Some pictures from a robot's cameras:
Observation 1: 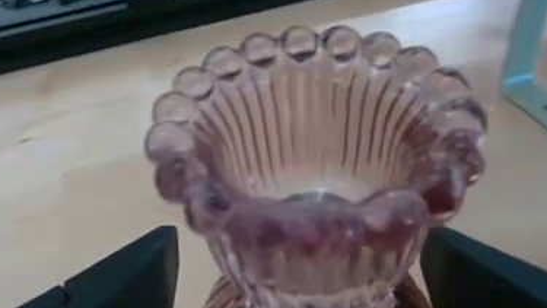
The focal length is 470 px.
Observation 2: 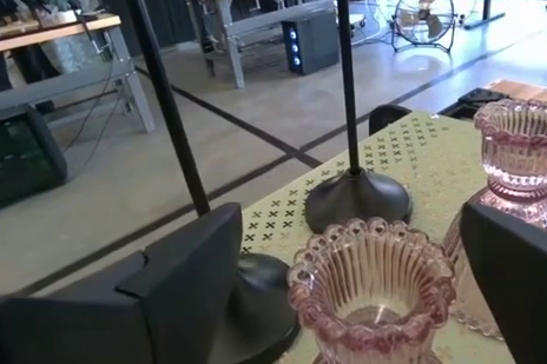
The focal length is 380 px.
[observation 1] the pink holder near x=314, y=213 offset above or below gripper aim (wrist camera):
up 23 millimeters
